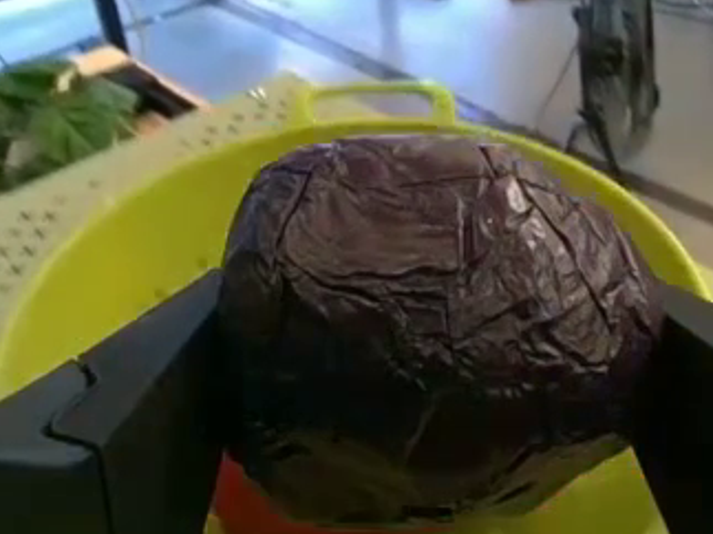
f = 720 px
The z-distance from the camera to the dark purple fruit is 0.08 meters.
The dark purple fruit is roughly 0.05 meters across.
